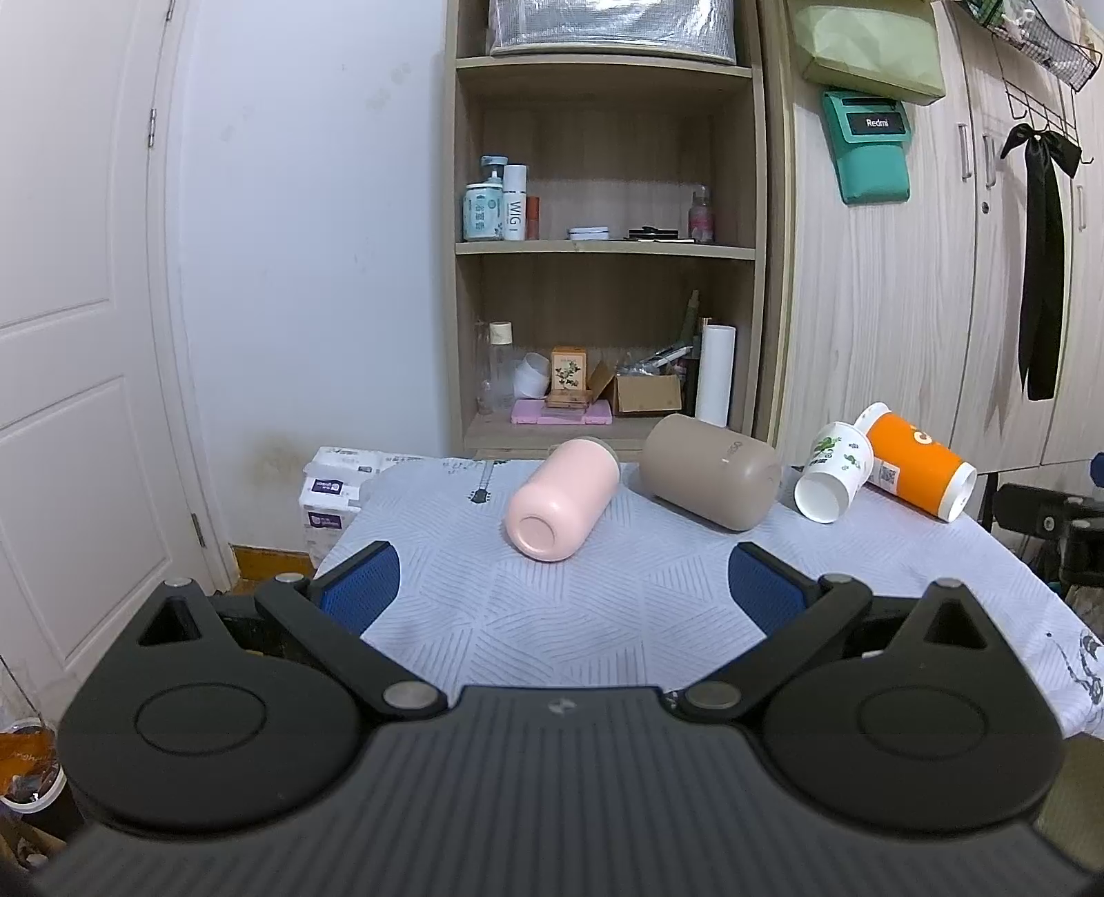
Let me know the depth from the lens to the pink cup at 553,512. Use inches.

13.5 inches

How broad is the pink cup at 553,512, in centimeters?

5.7 centimeters

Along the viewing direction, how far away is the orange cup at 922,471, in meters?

0.400 meters

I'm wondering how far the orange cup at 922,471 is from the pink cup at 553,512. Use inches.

14.0 inches

